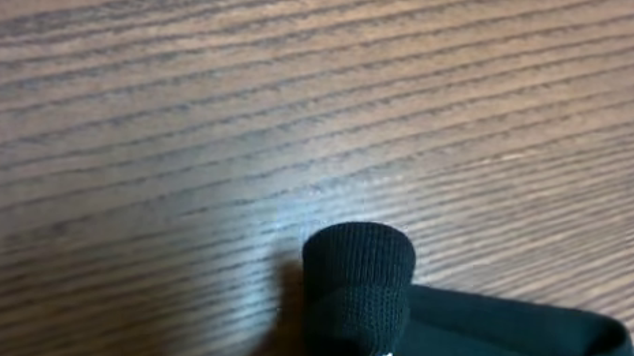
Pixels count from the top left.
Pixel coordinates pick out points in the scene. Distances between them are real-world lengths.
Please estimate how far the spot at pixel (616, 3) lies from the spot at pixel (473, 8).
3.1in
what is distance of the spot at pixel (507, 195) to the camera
5.9in
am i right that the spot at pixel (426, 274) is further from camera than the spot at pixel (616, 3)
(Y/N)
N
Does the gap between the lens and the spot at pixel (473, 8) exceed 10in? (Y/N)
N
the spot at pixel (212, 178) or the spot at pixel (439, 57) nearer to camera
the spot at pixel (212, 178)
